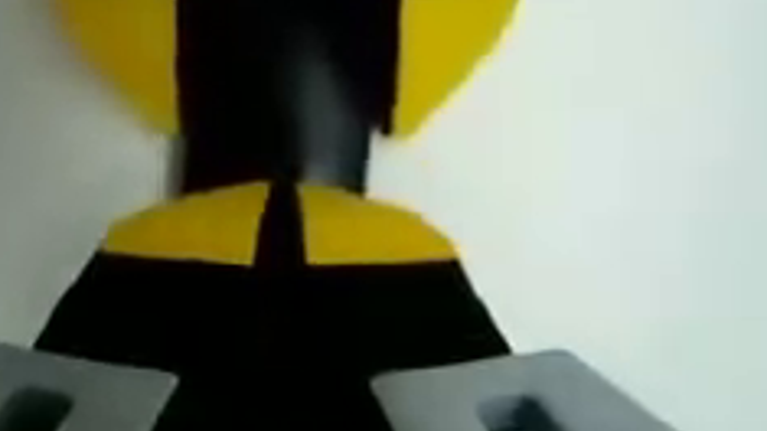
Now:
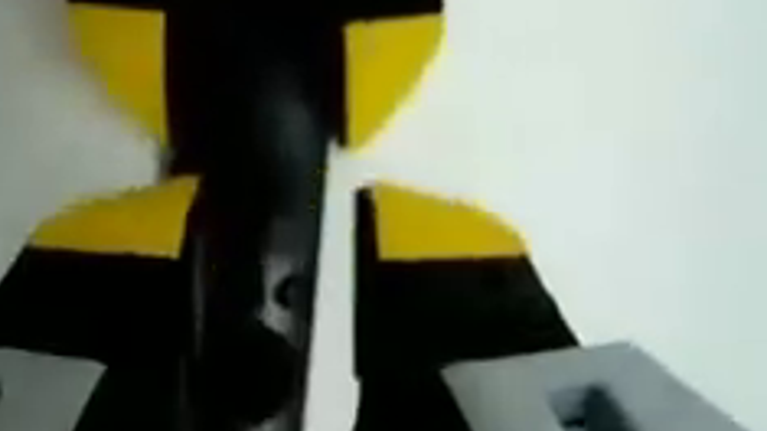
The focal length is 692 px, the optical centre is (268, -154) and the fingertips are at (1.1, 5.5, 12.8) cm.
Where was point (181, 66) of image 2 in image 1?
[193, 45]
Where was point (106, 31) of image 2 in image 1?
[102, 5]
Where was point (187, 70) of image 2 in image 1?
[201, 48]
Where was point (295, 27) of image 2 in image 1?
out of view
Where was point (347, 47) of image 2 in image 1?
[401, 18]
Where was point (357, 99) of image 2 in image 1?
[409, 80]
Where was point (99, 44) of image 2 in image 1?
[97, 24]
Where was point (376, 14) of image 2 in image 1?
out of view
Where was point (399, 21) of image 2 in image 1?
out of view
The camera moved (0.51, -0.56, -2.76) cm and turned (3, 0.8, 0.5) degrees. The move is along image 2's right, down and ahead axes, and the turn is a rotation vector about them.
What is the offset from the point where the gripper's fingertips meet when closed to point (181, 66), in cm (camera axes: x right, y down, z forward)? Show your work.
Match in image 1: (193, 45)
Lens distortion: too large to triangulate
Estimated depth ≈ 14.9 cm
Right of the camera ≈ -2.0 cm
Down from the camera ≈ 4.9 cm
Offset = (right, down, depth) − fingertips = (-2.0, 4.9, 14.9) − (1.1, 5.5, 12.8) = (-3.1, -0.6, 2.1) cm
Between the fingers? no
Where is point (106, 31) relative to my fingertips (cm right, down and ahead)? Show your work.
Match in image 1: (102, 5)
Lens distortion: too large to triangulate
Estimated depth ≈ 13.7 cm
Right of the camera ≈ -3.4 cm
Down from the camera ≈ 3.8 cm
Offset = (right, down, depth) − fingertips = (-3.4, 3.8, 13.7) − (1.1, 5.5, 12.8) = (-4.5, -1.7, 0.9) cm
Between the fingers? maybe
